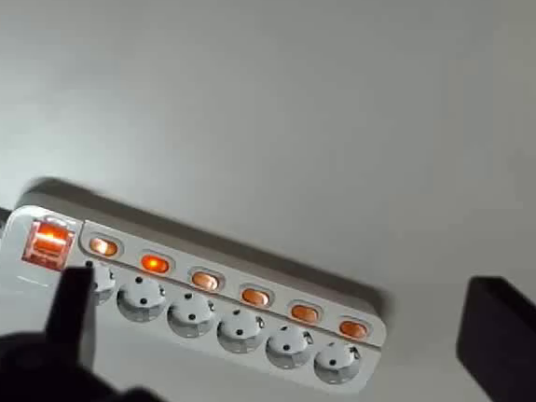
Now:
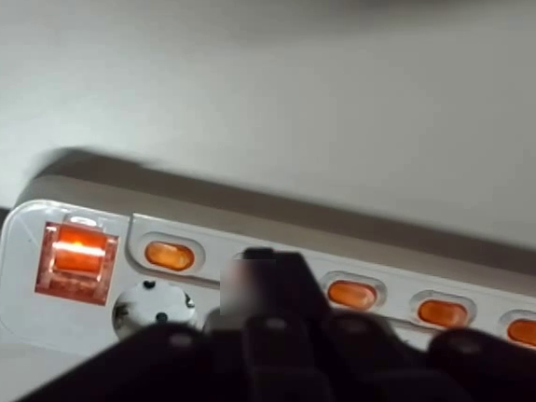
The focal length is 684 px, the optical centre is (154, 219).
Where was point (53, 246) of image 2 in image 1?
[35, 234]
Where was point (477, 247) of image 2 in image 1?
[286, 263]
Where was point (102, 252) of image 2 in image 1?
[63, 241]
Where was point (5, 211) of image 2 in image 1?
[6, 210]
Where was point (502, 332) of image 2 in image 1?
[288, 311]
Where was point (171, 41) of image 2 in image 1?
[119, 123]
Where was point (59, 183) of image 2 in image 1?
[41, 197]
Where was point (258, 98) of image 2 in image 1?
[165, 161]
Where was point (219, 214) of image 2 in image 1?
[136, 226]
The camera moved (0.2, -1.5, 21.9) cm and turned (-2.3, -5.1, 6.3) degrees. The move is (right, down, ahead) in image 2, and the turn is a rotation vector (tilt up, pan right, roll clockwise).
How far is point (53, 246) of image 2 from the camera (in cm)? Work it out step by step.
In image 1: (35, 234)
Lens distortion: small
With the camera's turn undone = (35, 234) rotated by (2.3, 5.1, -6.3) degrees = (98, 216)
Shift in x = 98 - 53 = 45 px
Pixels from centre = 98 - 154 = -56 px
Depth = (focal length · move right - pixels from centre · move ahead) / shift = (684 · 0.2 - (-56) · 21.9) / 45 = (136.8 - (-1226.4)) / 45 = 1363.2 / 45 = 30.3 cm
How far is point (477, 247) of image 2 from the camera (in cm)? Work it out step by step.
In image 1: (286, 263)
Lens distortion: small
With the camera's turn undone = (286, 263) rotated by (2.3, 5.1, -6.3) degrees = (353, 218)
Shift in x = 353 - 477 = -124 px
Pixels from centre = 353 - 154 = 199 px
Depth = (focal length · move right - pixels from centre · move ahead) / shift = (684 · 0.2 - 199 · 21.9) / (-124) = (136.8 - 4358.1) / (-124) = -4221.3 / (-124) = 34.0 cm
